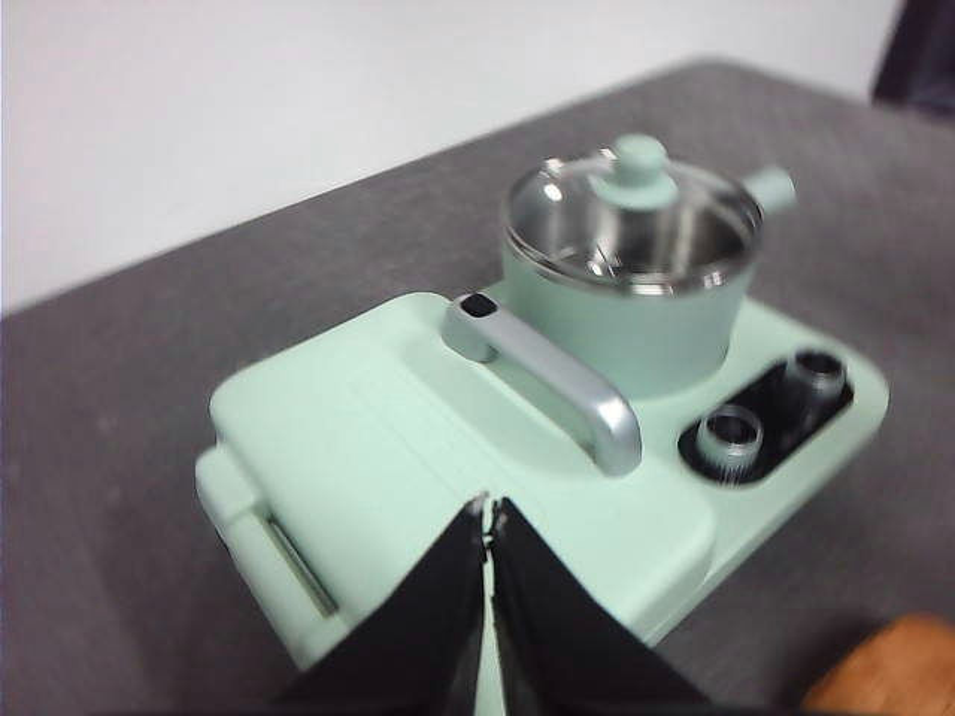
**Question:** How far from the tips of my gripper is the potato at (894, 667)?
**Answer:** It's 27.0 cm.

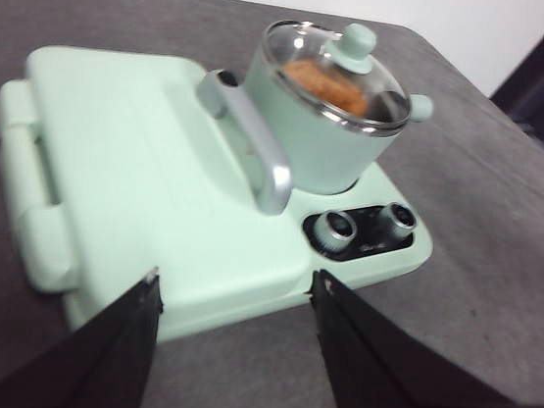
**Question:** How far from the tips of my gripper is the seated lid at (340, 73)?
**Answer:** It's 34.2 cm.

